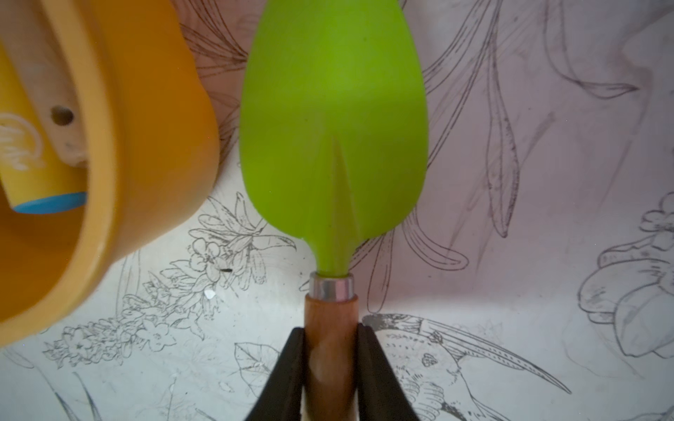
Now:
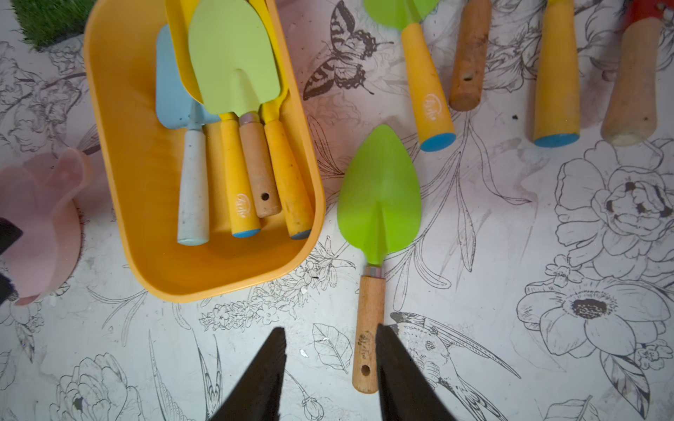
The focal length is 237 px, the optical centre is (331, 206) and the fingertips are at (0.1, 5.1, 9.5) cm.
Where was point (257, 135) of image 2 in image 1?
out of view
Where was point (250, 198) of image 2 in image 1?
[32, 121]
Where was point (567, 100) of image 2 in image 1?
out of view
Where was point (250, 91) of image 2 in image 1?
out of view
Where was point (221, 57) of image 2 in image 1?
out of view
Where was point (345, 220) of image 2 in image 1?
[260, 175]
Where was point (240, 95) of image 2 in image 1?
out of view
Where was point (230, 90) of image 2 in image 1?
out of view
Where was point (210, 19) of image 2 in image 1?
out of view
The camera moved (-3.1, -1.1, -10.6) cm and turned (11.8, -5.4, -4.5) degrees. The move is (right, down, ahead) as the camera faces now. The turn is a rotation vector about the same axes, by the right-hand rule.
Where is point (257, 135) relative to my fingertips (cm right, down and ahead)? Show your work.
Match in image 1: out of view, so can't triangulate
Estimated depth: about 21.1 cm
Right of the camera: about -6.6 cm
Down from the camera: about -5.9 cm
From the fingertips = (right, down, depth) - fingertips = (-6.6, -5.9, 21.1) - (0.1, 5.1, 9.5) = (-6.7, -11.0, 11.6) cm
Between the fingers? no
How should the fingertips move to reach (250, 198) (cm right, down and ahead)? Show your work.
Match in image 1: (32, 121)
Lens distortion: small
With the camera's turn undone = (32, 121) rotated by (-11.8, 5.4, 4.5) degrees = (102, 160)
Parallax in x = 102 - 250 = -148 px
Pixels from centre = 102 - 331 = -229 px
Depth = (focal length * move right - pixels from centre * move ahead) / parallax = (237 * (-3.1) - (-229) * (-10.6)) / (-148) = (-734.7 - 2427.4) / (-148) = -3162.1 / (-148) = 21.4 cm
Right of the camera = (x - centre x) * depth / focal length = (250 - 331) * 21.4 / 237 = -7.3 cm
Down from the camera = (y - centre y) * depth / focal length = (198 - 206) * 21.4 / 237 = -0.7 cm
From the fingertips = (right, down, depth) - fingertips = (-7.3, -0.7, 21.4) - (0.1, 5.1, 9.5) = (-7.4, -5.8, 11.9) cm
Between the fingers? no
